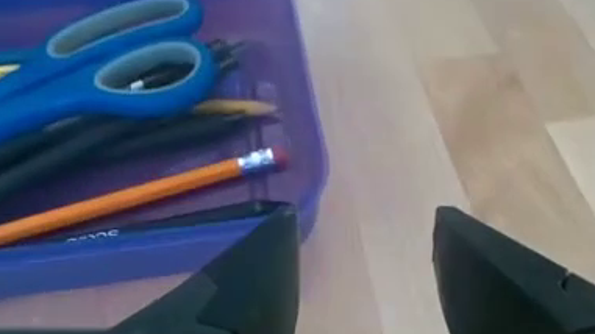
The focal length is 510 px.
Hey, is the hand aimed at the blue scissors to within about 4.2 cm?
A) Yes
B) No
B
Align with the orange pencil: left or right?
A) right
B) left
B
